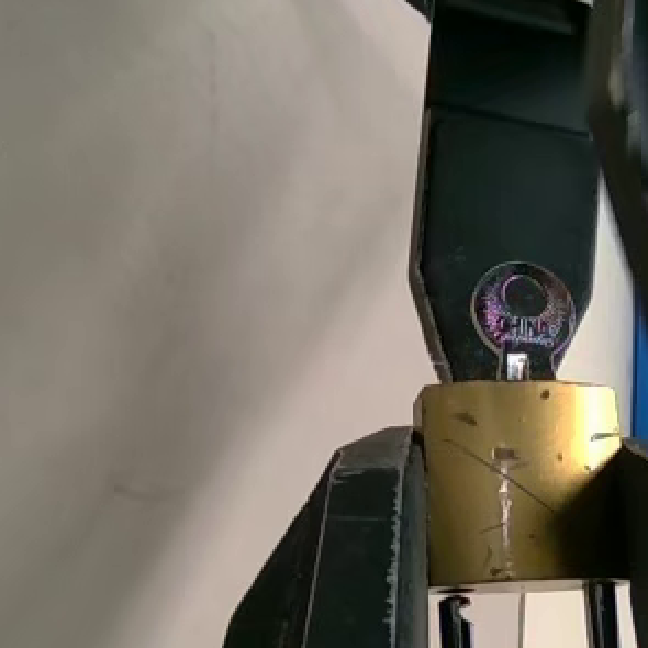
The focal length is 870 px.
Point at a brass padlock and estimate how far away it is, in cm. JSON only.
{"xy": [521, 479], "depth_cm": 9.9}
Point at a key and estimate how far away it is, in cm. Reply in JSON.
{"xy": [526, 319], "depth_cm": 12.8}
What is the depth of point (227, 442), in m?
0.202
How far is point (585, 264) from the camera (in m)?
0.134
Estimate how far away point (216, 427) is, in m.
0.200
